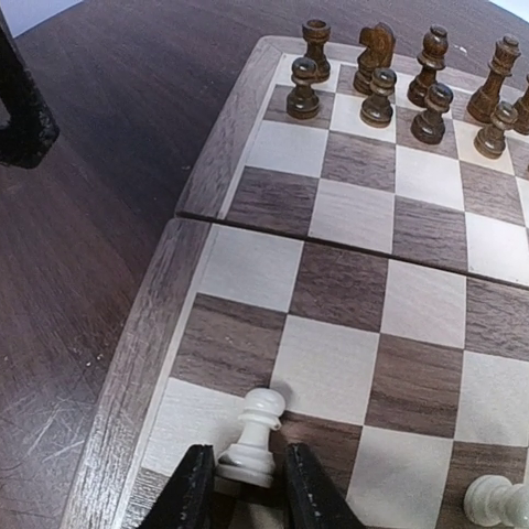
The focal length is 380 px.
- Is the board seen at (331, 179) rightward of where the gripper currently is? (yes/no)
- yes
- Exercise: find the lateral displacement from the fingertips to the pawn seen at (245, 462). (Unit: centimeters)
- For the fingers to line up with the pawn seen at (245, 462), the hand should shift 0.1cm to the left.
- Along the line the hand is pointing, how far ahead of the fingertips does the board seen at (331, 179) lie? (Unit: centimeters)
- The approach-axis offset between the TCP and the board seen at (331, 179) is 8.1cm.
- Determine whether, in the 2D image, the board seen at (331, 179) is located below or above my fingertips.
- In the 2D image, the board seen at (331, 179) is above the fingertips.
